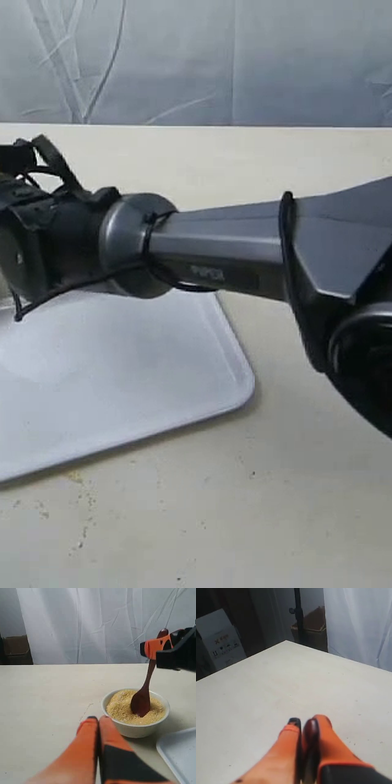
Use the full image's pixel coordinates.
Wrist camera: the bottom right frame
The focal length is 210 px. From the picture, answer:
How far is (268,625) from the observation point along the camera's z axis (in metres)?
1.506

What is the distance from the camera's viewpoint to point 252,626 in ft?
5.156

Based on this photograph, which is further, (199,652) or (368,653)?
(199,652)

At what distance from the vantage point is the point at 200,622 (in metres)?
1.162

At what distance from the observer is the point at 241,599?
146.8 cm

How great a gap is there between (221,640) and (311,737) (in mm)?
1271

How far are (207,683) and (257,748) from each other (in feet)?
0.913

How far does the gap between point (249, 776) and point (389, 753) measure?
0.879 feet

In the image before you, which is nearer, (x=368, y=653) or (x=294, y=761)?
(x=294, y=761)

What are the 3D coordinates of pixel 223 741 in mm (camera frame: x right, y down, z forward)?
(-117, 91, 363)

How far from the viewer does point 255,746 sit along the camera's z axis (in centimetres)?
34.1

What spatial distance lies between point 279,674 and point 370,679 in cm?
21.1

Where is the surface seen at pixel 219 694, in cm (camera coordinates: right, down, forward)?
(-16.6, 1.9, 48.5)

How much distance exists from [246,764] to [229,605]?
4.395 feet

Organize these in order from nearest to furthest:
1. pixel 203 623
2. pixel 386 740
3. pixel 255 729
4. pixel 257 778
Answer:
pixel 257 778 < pixel 386 740 < pixel 255 729 < pixel 203 623

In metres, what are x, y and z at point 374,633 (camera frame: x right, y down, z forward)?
(0.222, -0.143, 0.566)

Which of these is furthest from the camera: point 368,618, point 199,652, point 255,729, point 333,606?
point 199,652

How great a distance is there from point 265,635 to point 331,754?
1.602m

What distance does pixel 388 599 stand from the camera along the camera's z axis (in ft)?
1.641

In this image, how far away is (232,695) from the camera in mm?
475

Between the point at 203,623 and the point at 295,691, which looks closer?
the point at 295,691

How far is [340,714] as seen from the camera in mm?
363

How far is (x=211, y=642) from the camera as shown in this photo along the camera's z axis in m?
1.219
